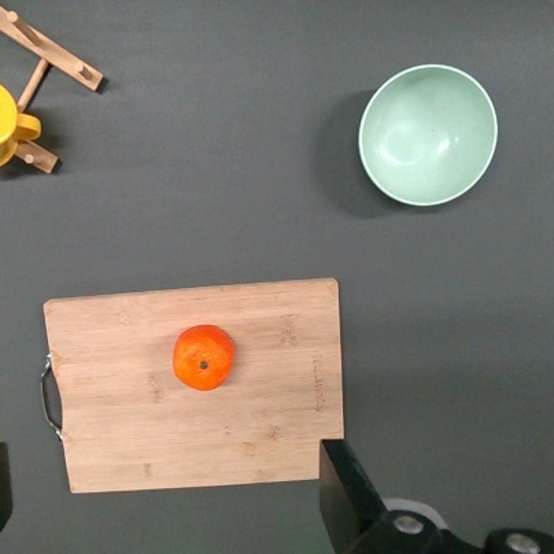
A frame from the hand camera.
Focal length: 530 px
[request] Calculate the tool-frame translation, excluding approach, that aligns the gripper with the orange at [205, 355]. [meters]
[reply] It's 0.014 meters right and 0.055 meters down.
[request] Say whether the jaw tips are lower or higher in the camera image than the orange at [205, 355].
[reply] The jaw tips are lower in the camera image.
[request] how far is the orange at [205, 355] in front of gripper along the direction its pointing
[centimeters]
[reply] About 38.0 centimeters, forward only.
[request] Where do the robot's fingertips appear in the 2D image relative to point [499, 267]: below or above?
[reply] The robot's fingertips appear below point [499, 267] in the 2D image.
